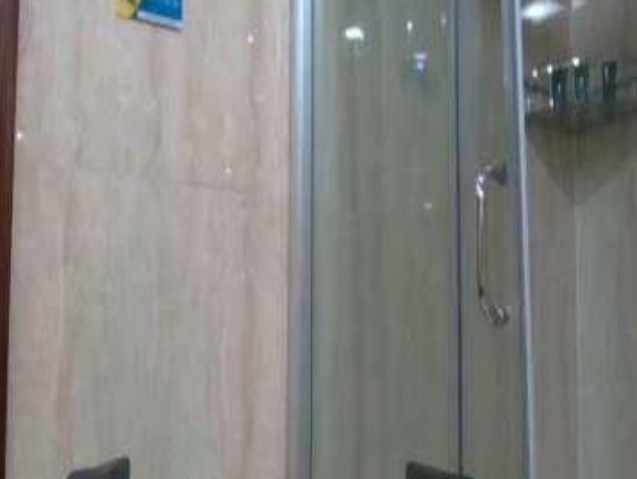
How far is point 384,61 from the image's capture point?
1.009 meters

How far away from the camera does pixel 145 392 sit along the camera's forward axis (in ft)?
3.042

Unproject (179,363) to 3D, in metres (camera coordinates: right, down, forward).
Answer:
(-0.234, 0.157, 0.965)

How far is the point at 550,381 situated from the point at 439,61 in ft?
2.763

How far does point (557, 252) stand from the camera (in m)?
1.540

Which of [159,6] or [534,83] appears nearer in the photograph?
[159,6]

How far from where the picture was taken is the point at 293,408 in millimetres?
1057

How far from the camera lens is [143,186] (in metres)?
0.959

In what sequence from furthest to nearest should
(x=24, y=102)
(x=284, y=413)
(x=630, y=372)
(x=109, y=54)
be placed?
1. (x=630, y=372)
2. (x=284, y=413)
3. (x=109, y=54)
4. (x=24, y=102)

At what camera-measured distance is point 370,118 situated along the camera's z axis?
3.365 feet

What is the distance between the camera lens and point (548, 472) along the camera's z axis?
56.63 inches

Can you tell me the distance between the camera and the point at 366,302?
98.1 cm

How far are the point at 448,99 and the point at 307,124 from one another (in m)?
0.342

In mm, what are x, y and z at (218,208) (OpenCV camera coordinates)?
(-177, -43, 1033)

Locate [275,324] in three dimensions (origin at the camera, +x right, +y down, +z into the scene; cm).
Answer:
(-7.8, 11.6, 107.4)

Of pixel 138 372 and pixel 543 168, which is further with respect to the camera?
pixel 543 168

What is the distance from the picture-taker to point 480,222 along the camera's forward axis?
780 millimetres

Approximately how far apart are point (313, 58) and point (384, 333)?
442 millimetres

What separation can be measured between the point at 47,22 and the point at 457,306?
0.702 metres

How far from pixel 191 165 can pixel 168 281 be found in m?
0.160

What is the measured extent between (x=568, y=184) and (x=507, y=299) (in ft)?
3.014

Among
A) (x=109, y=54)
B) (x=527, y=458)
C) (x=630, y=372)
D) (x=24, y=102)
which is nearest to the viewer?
(x=527, y=458)

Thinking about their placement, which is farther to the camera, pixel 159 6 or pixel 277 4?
pixel 277 4
